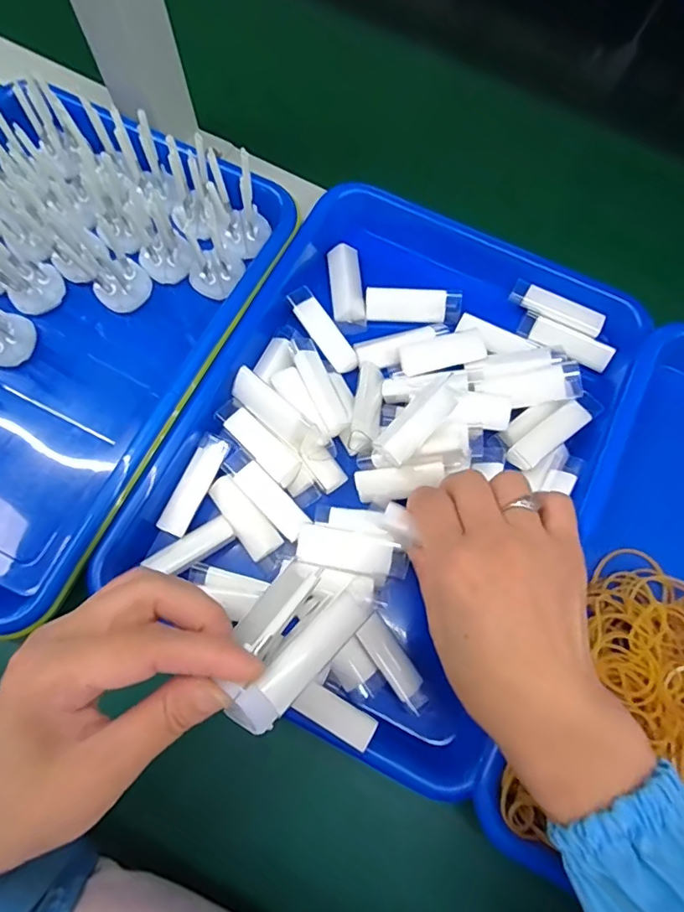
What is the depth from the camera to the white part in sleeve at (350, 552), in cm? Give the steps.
Opposite edges: (298, 536), (404, 560)
Real span across the line of sight ≈ 6.4 cm
Span in pixels = √((404 − 298)² + (560 − 536)²) = 109 px
Focal length ≈ 520 px
Distance = focal length × real span ÷ span in pixels = 520 × 6.4 ÷ 109 = 30.5 cm
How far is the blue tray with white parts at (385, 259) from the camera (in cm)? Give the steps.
Opposite edges: (601, 284), (364, 762)
Real span across the line of sight ≈ 34.2 cm
Span in pixels = √((601 − 364)² + (762 − 284)²) = 534 px
Distance = focal length × real span ÷ span in pixels = 520 × 34.2 ÷ 534 = 33.3 cm
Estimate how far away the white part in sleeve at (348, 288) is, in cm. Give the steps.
Opposite edges: (340, 243), (352, 334)
Real span across the line of sight ≈ 6.5 cm
Span in pixels = √((352 − 340)² + (334 − 243)²) = 92 px
Distance = focal length × real span ÷ span in pixels = 520 × 6.5 ÷ 92 = 36.7 cm
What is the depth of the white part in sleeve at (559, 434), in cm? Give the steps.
Opposite edges: (510, 464), (591, 398)
Real span across the line of sight ≈ 6.6 cm
Span in pixels = √((591 − 510)² + (464 − 398)²) = 104 px
Distance = focal length × real span ÷ span in pixels = 520 × 6.6 ÷ 104 = 33.0 cm
